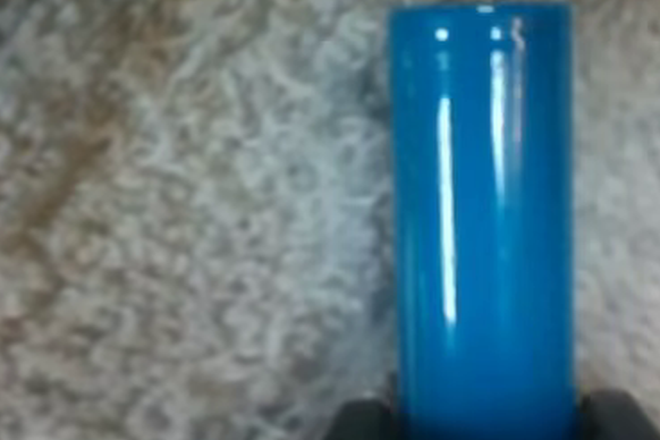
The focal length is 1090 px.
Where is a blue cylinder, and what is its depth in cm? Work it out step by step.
Location: (480, 72)
Endpoints: (398, 282), (572, 279)
Span in the image = √((572 − 398)² + (282 − 279)²) = 174 px
Physical span ≈ 1.5 cm
Distance = focal length × physical span / span in the image = 1090 × 1.5 / 174 = 9.4 cm
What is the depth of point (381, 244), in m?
0.116
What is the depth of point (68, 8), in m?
0.108
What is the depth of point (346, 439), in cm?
8.6
